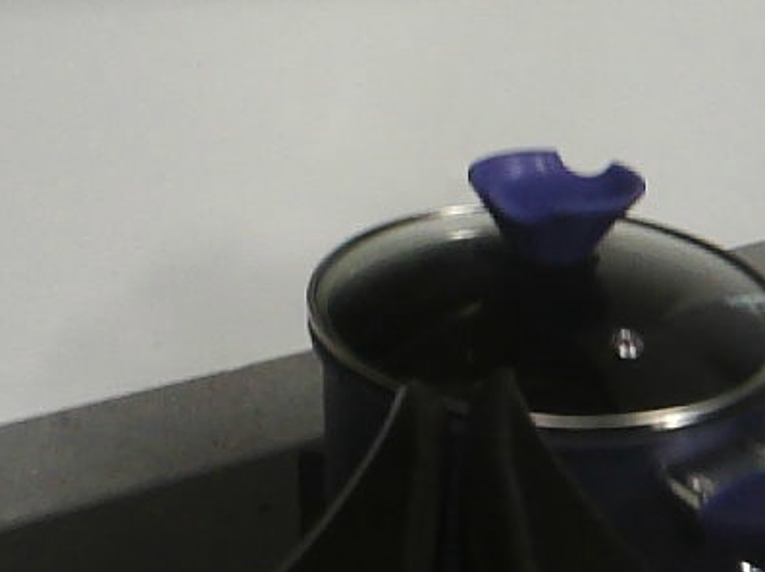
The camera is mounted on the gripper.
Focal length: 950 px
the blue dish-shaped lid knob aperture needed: 47 millimeters
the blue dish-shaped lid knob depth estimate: 311 millimeters
